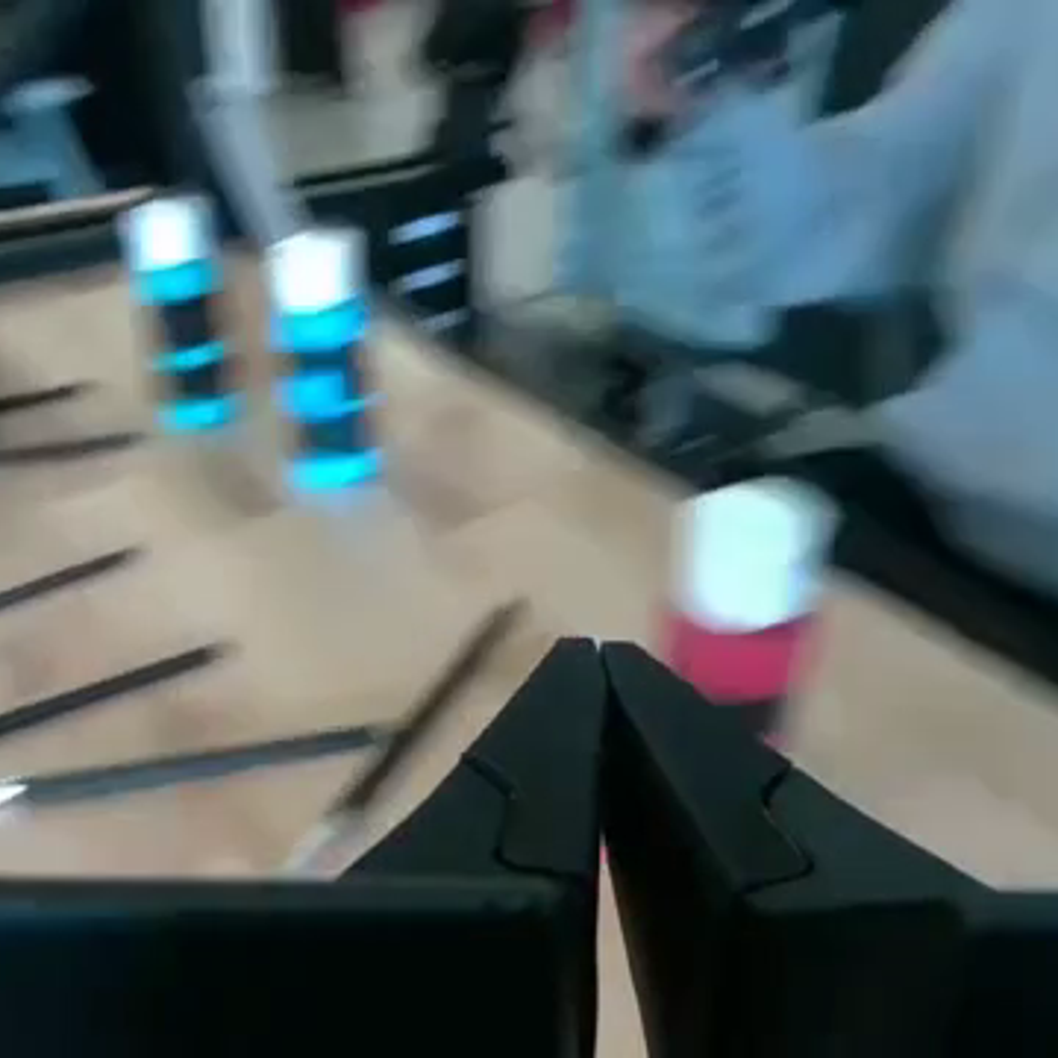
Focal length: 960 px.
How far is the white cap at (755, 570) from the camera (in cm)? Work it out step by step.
Actual span: about 3.2 cm
Endpoints: (755, 483), (755, 630)
Span in the image = 630 - 483 = 147 px
Depth = focal length * actual span / span in the image = 960 * 3.2 / 147 = 20.9 cm
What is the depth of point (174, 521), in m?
0.383
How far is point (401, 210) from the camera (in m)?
0.770
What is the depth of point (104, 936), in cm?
3.4
